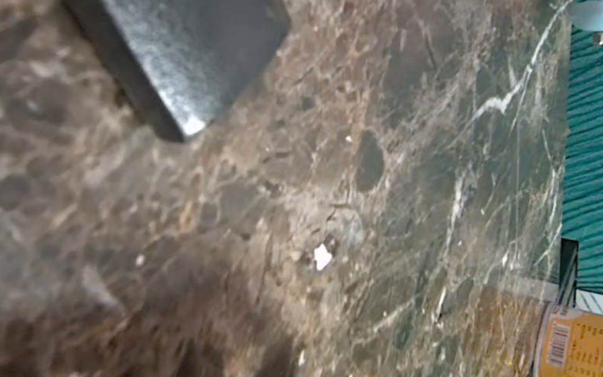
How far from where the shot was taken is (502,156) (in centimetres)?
25.6

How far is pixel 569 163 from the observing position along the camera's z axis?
470mm

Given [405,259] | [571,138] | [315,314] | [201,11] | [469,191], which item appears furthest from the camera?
[571,138]

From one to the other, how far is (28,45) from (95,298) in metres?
0.04

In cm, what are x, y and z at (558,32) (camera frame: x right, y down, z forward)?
(16.4, -9.3, 32.2)

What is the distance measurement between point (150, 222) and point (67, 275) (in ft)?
0.05

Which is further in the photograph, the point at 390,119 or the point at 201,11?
the point at 390,119

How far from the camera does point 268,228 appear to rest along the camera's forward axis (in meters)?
0.11

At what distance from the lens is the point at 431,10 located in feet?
0.55

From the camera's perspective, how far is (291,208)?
4.73 inches

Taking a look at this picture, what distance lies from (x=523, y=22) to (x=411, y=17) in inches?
5.24

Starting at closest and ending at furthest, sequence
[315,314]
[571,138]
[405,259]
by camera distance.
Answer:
[315,314] → [405,259] → [571,138]

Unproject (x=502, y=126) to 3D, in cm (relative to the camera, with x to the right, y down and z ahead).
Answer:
(9.8, -2.9, 24.9)

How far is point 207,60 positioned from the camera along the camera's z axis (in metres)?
0.08

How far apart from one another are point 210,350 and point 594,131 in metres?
0.45

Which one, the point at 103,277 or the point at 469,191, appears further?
the point at 469,191

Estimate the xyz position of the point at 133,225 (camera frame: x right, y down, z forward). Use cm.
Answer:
(-2.7, 0.6, 8.6)

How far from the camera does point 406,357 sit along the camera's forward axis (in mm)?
188

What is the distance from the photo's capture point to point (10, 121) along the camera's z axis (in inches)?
2.68

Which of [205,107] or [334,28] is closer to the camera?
[205,107]

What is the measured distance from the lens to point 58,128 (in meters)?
0.07

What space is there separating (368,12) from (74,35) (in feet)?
0.28

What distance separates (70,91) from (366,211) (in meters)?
0.09
